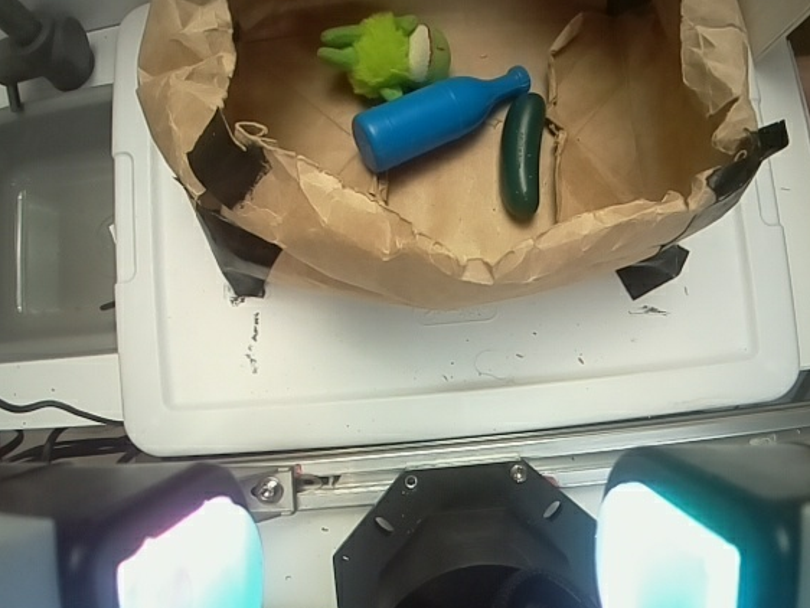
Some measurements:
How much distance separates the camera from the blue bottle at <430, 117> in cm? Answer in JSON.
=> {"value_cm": 25.5}
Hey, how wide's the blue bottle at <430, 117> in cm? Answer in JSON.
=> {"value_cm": 3.1}
